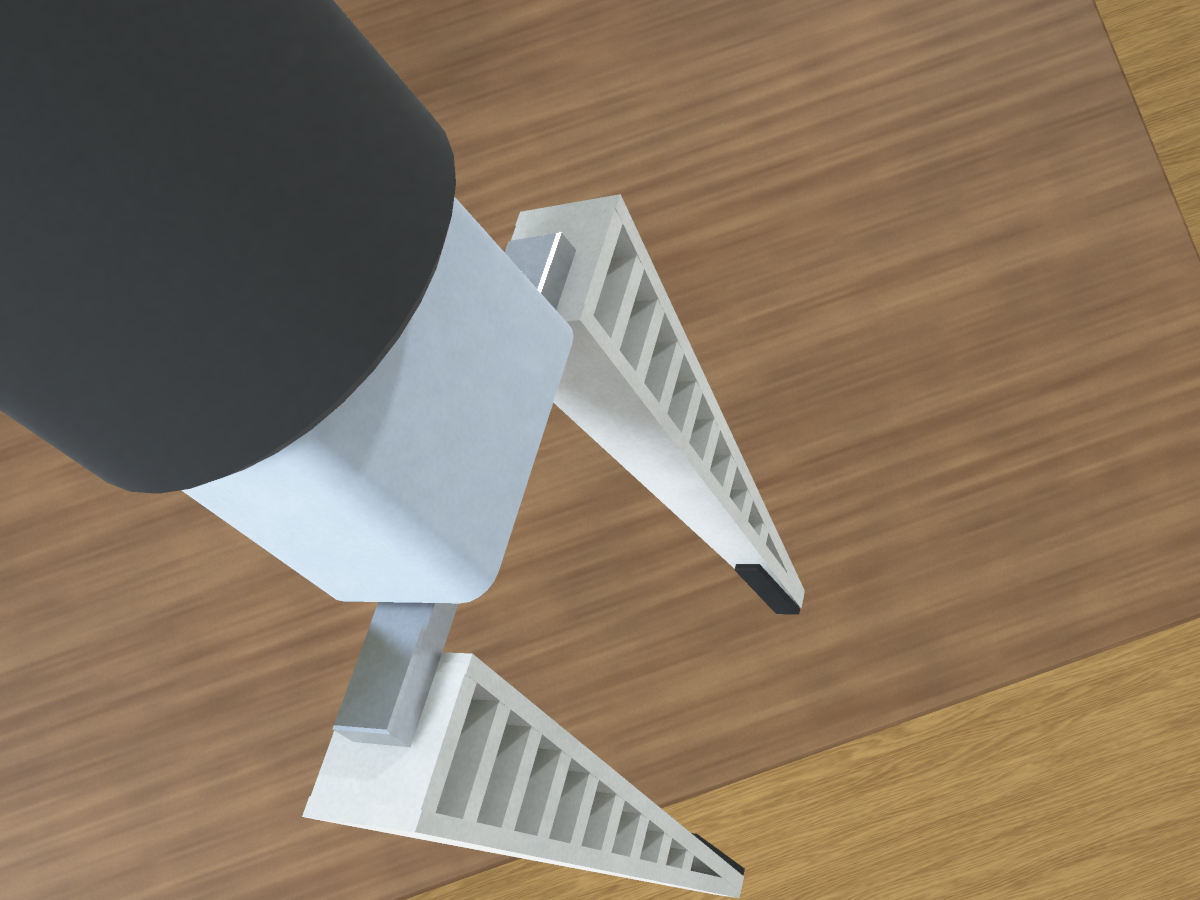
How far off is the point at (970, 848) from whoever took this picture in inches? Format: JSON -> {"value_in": 54.2}
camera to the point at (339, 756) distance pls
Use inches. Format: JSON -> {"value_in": 8.5}
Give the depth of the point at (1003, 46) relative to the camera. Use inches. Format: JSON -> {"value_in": 24.9}
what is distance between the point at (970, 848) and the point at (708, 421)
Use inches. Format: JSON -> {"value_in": 47.5}
